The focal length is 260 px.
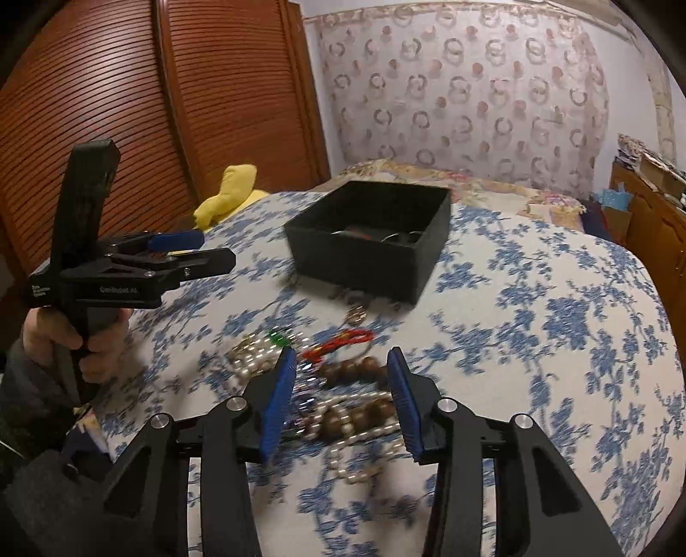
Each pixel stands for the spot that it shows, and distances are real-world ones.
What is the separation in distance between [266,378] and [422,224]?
0.249m

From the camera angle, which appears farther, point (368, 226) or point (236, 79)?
point (236, 79)

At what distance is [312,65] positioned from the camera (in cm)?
165.0

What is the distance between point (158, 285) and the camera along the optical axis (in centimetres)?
11.8

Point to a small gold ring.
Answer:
[357,316]

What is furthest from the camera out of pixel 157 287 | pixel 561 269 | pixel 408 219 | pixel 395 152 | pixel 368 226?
pixel 395 152

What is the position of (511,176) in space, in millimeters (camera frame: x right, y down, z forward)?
(1315, -871, 1597)

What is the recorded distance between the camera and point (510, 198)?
3.252 ft

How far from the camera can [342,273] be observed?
0.767 ft

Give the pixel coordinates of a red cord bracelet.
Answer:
(343, 341)

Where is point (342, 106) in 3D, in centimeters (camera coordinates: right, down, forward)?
(0.6, -158.6, 189.6)

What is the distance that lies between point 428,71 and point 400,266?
2094mm

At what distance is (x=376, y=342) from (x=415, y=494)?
0.366ft

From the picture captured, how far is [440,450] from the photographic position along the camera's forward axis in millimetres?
61

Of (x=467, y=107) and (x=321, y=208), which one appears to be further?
(x=467, y=107)

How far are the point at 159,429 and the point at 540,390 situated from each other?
0.205 m

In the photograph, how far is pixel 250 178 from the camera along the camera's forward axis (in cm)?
70.4

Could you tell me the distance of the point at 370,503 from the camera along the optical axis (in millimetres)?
106

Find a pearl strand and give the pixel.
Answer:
(341, 444)

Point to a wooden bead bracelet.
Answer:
[356, 371]

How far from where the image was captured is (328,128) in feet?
6.734
